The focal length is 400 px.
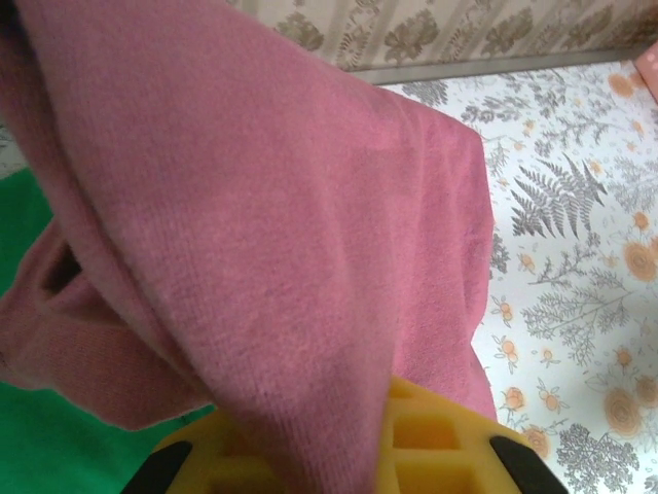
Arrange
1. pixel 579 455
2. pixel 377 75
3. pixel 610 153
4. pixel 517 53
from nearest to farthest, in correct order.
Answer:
pixel 579 455, pixel 377 75, pixel 610 153, pixel 517 53

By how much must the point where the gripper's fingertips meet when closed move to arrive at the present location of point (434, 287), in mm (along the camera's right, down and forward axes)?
(29, -22, 28)

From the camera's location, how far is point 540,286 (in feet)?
1.311

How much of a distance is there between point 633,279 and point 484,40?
0.326 meters

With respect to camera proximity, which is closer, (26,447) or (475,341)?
(26,447)

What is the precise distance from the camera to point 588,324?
398 mm

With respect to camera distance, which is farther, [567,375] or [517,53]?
[517,53]

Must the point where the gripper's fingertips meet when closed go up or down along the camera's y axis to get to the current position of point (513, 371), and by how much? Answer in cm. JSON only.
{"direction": "down", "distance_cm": 7.7}

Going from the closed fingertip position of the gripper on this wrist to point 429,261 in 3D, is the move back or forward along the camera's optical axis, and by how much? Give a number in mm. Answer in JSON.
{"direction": "forward", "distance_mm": 29}

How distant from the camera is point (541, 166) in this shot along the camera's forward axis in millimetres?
458

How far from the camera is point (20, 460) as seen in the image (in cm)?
17.9

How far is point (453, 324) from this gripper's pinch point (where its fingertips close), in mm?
46

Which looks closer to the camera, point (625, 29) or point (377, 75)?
point (377, 75)

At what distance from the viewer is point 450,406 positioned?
0.244 ft

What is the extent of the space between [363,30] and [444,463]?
1.427 ft

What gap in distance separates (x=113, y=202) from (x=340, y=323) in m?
0.039

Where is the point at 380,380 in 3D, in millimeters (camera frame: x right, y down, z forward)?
(9, 25, 74)

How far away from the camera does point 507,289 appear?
38.8cm

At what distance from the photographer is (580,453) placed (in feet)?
1.145

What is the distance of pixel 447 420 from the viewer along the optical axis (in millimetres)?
70

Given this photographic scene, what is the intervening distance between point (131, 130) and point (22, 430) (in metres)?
0.196

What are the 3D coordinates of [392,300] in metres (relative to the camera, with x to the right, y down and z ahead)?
(0.013, 0.011, 0.086)

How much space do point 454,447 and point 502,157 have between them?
440 mm

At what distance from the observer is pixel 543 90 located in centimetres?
50.5

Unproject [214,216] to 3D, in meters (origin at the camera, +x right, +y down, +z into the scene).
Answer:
(-0.018, -0.005, 0.060)

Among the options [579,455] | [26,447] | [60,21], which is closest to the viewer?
[60,21]

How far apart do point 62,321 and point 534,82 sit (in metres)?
0.573
